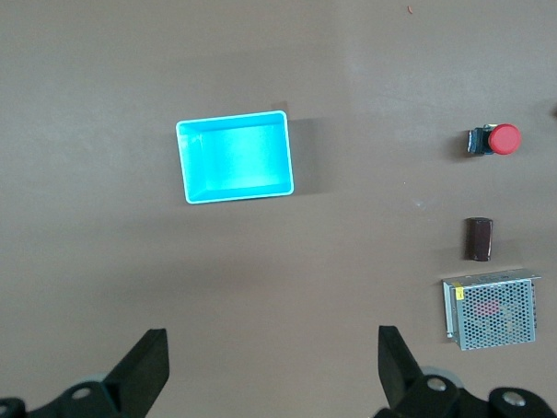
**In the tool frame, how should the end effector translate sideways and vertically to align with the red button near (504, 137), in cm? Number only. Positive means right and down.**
(26.8, -11.7)

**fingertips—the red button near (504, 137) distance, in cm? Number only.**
41.2

